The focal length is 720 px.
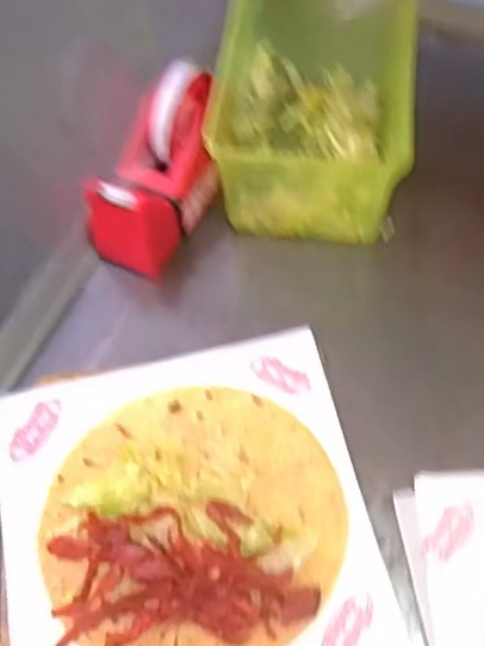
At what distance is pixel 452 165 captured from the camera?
656 mm

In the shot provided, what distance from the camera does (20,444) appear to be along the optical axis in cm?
53.5

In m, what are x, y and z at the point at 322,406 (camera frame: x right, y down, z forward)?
(0.060, 0.062, 0.534)

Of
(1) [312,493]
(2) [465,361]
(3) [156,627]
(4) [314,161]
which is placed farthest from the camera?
(4) [314,161]

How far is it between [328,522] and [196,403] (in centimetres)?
13.3

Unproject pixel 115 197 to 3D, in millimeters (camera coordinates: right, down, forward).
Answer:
(-96, -94, 557)

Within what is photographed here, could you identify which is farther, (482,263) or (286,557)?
(482,263)

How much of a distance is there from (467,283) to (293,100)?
24.3 centimetres

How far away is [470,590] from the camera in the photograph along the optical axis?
460 millimetres

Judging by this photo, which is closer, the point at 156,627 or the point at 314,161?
the point at 156,627

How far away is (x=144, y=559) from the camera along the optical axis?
1.538ft

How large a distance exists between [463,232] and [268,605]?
34.8cm

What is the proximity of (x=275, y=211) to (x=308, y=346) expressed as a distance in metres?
0.128

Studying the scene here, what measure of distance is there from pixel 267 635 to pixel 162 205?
12.77 inches

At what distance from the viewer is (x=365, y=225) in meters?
0.613

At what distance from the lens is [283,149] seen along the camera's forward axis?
26.52 inches

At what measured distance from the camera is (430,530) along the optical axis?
481mm

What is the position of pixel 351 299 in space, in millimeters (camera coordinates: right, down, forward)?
(89, -19, 588)

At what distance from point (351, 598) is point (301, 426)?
0.125 meters

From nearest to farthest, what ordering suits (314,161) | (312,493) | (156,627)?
(156,627) → (312,493) → (314,161)

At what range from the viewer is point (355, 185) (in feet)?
2.038

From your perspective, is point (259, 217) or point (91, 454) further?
point (259, 217)

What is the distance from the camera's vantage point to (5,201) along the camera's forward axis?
234.6 centimetres
